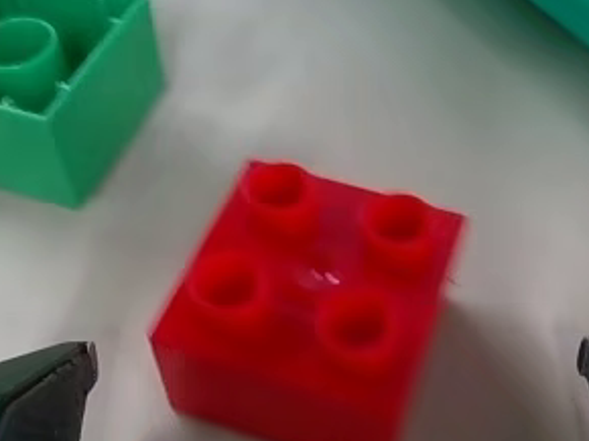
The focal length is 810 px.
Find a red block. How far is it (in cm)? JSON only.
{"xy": [309, 311], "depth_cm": 9.6}
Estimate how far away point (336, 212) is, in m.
0.104
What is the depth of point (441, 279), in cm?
9.8
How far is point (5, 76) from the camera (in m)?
0.116
